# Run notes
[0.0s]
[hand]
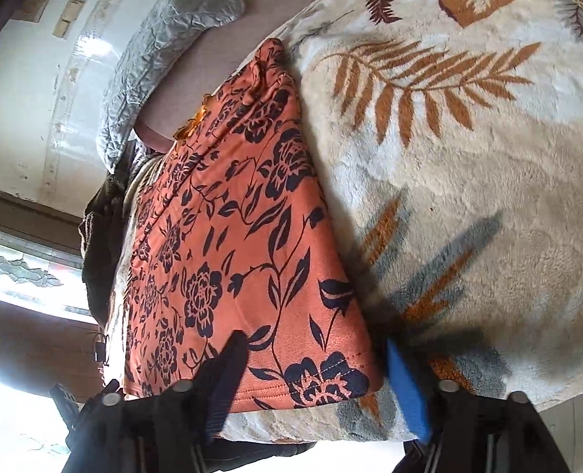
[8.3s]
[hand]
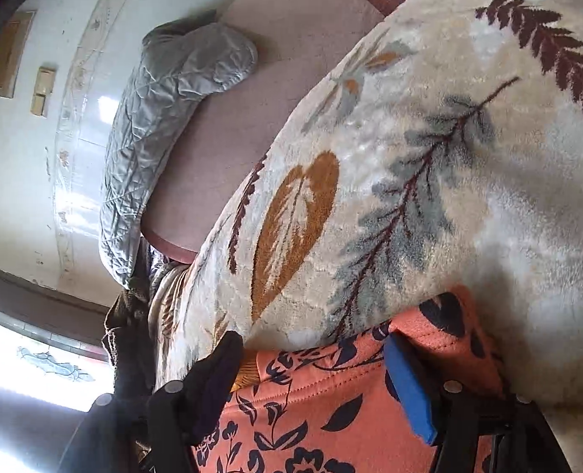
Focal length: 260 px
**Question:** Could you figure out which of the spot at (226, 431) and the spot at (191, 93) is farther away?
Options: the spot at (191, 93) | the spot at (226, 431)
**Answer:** the spot at (191, 93)

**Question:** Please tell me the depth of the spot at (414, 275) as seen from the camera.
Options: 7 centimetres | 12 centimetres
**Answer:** 12 centimetres

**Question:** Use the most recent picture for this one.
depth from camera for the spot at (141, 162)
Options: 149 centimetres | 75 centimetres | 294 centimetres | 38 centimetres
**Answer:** 38 centimetres

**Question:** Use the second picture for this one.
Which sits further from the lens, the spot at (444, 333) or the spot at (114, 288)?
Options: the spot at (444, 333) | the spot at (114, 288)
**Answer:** the spot at (114, 288)

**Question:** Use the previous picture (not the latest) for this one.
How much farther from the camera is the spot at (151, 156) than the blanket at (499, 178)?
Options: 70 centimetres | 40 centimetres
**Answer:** 70 centimetres

